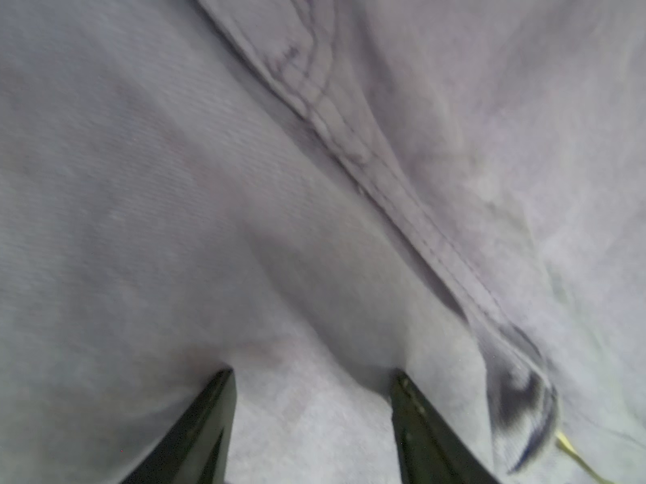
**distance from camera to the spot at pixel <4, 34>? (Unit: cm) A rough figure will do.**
7

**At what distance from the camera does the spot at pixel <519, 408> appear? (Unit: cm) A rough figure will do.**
12

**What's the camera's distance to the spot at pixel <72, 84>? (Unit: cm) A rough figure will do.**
7

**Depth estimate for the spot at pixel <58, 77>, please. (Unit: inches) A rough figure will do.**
3

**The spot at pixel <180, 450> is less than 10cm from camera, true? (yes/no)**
Yes.

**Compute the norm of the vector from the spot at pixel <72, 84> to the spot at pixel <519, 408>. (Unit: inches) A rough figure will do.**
8

